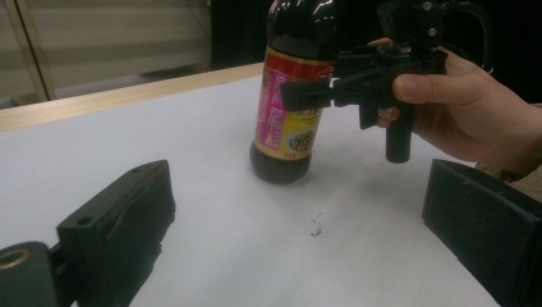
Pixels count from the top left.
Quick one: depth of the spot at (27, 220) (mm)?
214 mm.
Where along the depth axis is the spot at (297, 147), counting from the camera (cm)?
26.0 cm.
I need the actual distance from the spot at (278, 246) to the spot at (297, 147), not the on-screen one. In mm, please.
90 mm.
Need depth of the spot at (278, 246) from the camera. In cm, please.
22.8 cm.
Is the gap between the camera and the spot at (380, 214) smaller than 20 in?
Yes.
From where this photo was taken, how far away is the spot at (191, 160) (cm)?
30.4 cm.
